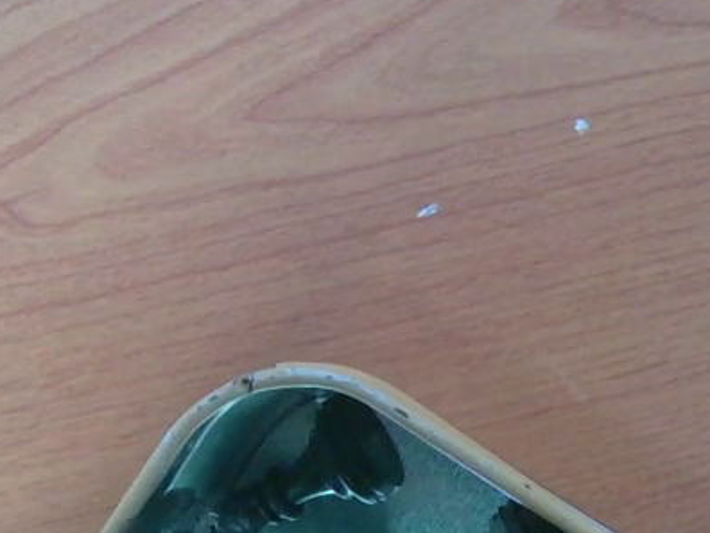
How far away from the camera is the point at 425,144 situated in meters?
0.147

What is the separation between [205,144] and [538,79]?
0.072 meters

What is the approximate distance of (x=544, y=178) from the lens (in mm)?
143

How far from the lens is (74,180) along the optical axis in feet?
0.507

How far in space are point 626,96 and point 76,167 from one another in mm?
119

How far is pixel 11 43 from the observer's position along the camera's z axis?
0.540 ft

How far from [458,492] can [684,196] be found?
7.3cm

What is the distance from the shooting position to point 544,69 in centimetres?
14.8

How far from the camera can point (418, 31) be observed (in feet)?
0.502

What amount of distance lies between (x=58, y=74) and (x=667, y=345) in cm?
14.3

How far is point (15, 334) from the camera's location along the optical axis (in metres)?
0.148

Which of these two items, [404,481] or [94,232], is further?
[94,232]

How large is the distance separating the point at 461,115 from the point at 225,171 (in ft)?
0.169

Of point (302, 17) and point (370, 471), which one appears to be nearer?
point (370, 471)

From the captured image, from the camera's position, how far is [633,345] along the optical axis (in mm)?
133

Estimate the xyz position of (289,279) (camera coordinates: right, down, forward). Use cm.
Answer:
(-1.3, 0.3, 14.4)

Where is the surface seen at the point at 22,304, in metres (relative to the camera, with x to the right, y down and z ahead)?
(-0.072, 0.008, 0.149)

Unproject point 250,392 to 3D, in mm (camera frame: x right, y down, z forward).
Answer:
(-20, 24, 134)

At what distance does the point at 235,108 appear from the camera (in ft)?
0.505

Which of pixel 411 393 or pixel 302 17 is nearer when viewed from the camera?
pixel 411 393

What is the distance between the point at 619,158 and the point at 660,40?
0.091 ft
